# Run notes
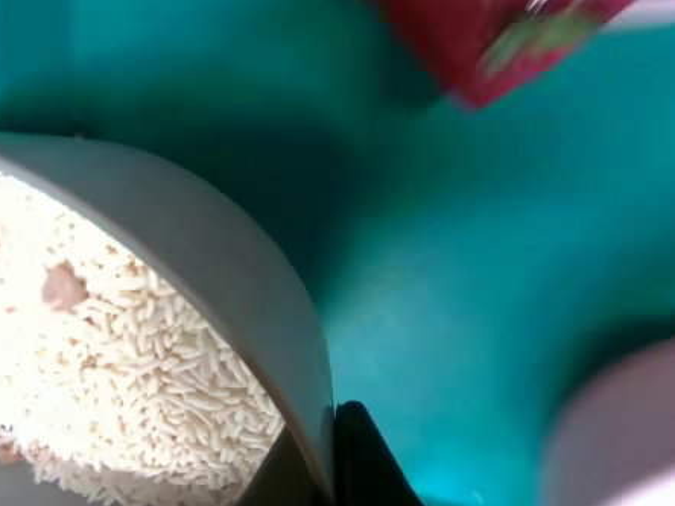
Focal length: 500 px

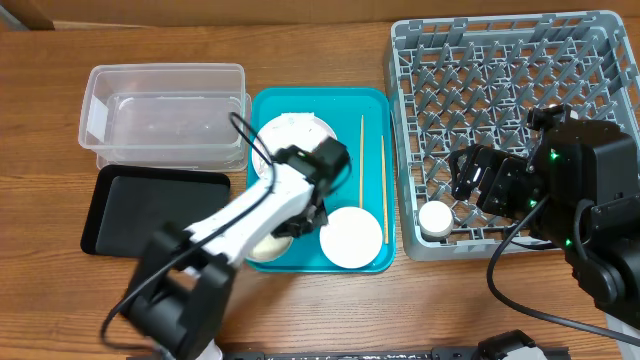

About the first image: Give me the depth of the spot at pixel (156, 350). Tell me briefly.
11 centimeters.
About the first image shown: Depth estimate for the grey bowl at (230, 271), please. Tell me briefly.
About 8 centimeters.
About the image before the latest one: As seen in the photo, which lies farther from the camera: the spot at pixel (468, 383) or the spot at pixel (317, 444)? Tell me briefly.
Looks like the spot at pixel (468, 383).
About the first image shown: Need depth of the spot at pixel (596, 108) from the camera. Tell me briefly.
Roughly 11 centimeters from the viewpoint.
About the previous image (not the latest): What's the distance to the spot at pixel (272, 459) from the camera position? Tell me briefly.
It's roughly 7 centimeters from the lens.
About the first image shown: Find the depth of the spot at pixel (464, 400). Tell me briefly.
Estimated at 15 centimeters.
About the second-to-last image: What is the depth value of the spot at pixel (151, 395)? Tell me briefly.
The spot at pixel (151, 395) sits about 11 centimeters away.
